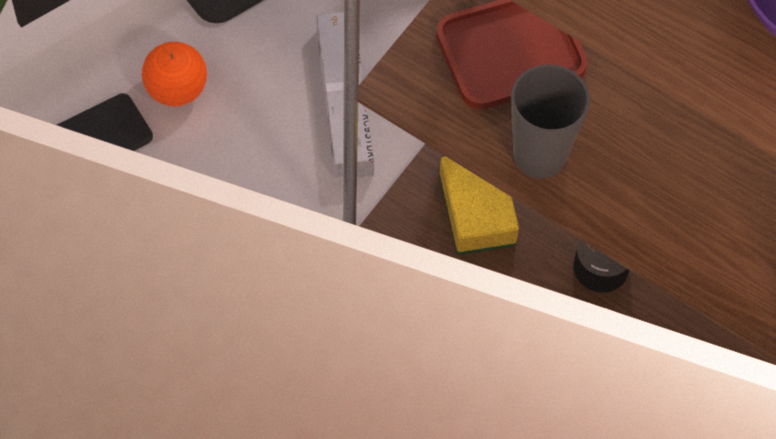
The cup seen at <546, 108> less wide than 0.04 m?
No
Which one is farther, camera-wise: the sponge seen at <477, 210> or the cup seen at <546, 108>?
The sponge
